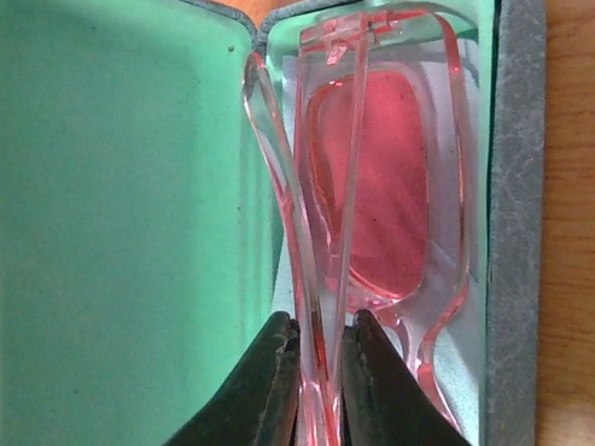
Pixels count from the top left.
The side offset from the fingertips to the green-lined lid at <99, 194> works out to 0.05 metres to the left.
